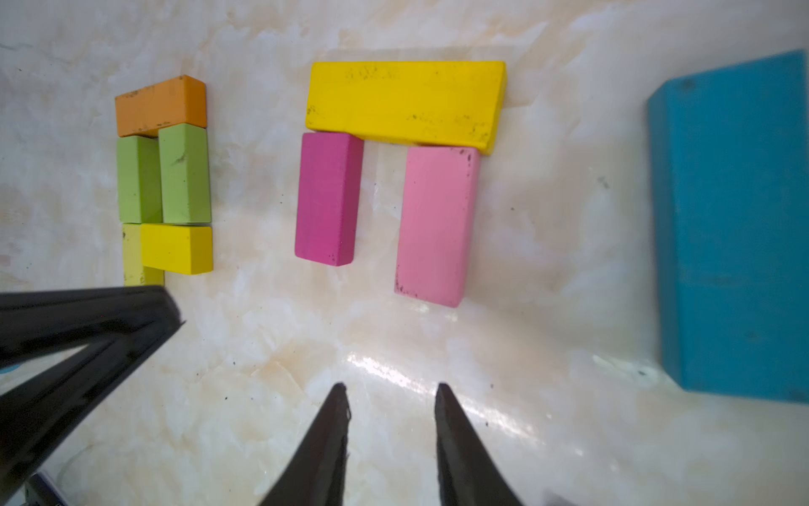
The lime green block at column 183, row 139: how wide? Maybe 3.1 cm.
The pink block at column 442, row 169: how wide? Maybe 2.9 cm.
